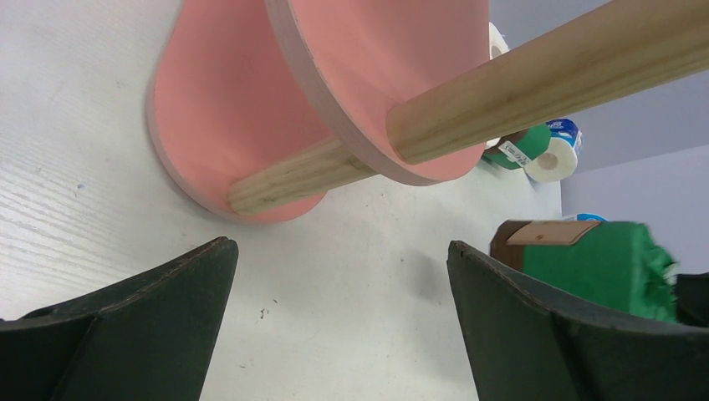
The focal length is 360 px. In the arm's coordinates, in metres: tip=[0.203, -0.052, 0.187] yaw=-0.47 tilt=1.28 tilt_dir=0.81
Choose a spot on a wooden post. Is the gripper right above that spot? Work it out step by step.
Wooden post: at (631, 46)
Spot straight below the gripper: (184, 273)
Error right in the image ≈ 0.020 m
Error up in the image ≈ 0.048 m
Image right, in the arm's axes = (cos(yaw), sin(yaw)) = (cos(-0.47), sin(-0.47)) = (0.892, -0.453)
Image up, in the arm's axes = (-sin(yaw), cos(yaw)) = (0.453, 0.892)
Move = error right × image right + error up × image up = 0.020 × (0.892, -0.453) + 0.048 × (0.453, 0.892) = (0.040, 0.034) m
New position = tip + move = (0.203, -0.052) + (0.040, 0.034) = (0.243, -0.018) m
Distance to move = √(0.040² + 0.034²) = 0.052 m
Lined up (within 0.02 m)? 0.052 ≥ 0.02, so no
